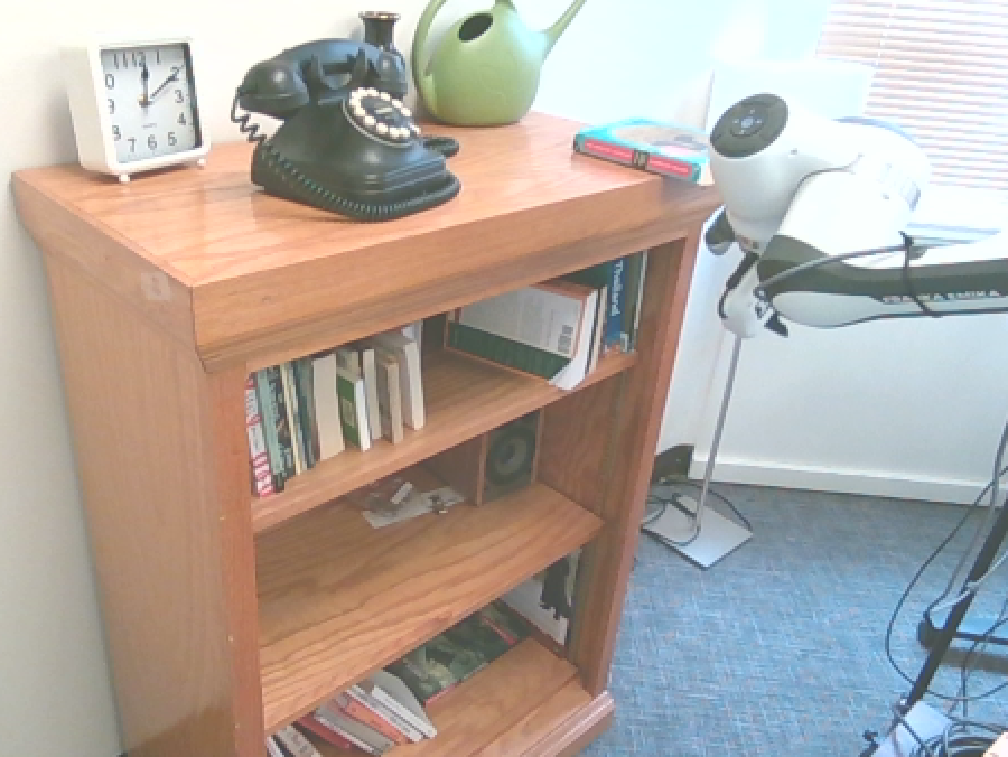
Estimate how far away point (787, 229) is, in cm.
76.6
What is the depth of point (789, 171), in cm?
77.4
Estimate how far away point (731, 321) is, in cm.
94.2
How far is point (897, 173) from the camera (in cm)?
73.7
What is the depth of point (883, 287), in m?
0.697
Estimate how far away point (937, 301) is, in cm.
68.2
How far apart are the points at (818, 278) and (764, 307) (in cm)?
21.5
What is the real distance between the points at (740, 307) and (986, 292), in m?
0.275
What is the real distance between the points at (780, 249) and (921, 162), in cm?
13.1
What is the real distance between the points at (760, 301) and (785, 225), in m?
0.169
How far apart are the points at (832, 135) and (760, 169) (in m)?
0.061
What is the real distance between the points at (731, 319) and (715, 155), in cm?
20.9
